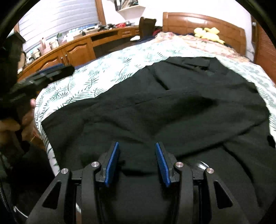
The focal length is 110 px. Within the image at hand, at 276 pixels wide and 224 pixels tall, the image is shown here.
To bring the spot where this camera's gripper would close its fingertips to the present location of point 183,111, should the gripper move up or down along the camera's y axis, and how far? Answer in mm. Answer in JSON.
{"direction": "up", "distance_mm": 46}

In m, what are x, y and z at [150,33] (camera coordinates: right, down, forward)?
(0.174, -1.051, 1.023)

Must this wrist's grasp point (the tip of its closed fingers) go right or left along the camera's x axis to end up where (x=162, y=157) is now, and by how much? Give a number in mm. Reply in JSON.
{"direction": "right", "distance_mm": 22}

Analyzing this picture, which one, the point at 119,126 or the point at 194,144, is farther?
the point at 119,126

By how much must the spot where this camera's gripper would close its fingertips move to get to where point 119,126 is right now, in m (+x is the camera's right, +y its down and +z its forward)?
(-0.027, -0.023, 0.034)

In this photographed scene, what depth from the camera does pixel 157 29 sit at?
1114mm

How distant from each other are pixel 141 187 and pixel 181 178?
0.208 ft

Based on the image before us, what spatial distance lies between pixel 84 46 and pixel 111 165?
3.975 feet

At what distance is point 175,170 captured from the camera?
0.075 m

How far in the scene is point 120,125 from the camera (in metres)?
0.163

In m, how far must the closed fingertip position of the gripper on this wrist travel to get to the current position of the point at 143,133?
0.031

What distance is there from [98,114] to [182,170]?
0.158 m

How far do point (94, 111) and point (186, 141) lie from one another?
162 mm

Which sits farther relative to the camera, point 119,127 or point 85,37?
point 85,37

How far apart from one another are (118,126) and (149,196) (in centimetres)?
11.1

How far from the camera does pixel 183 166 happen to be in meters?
0.074

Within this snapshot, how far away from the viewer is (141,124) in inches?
6.32

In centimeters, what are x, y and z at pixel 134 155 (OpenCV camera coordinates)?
(-0.4, 5.0, 13.2)

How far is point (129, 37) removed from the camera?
131.6 cm

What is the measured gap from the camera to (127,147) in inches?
5.60

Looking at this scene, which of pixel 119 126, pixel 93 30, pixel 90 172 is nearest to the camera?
pixel 90 172

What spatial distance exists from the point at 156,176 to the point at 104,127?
10.7cm

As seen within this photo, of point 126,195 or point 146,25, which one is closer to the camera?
point 126,195

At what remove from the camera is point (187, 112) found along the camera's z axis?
16.3 centimetres

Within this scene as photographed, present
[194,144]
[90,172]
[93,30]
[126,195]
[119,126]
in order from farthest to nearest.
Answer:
[93,30]
[119,126]
[194,144]
[126,195]
[90,172]

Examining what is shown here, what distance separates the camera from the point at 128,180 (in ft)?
0.369

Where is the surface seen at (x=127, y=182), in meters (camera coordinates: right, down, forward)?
(-0.011, 0.078, 0.110)
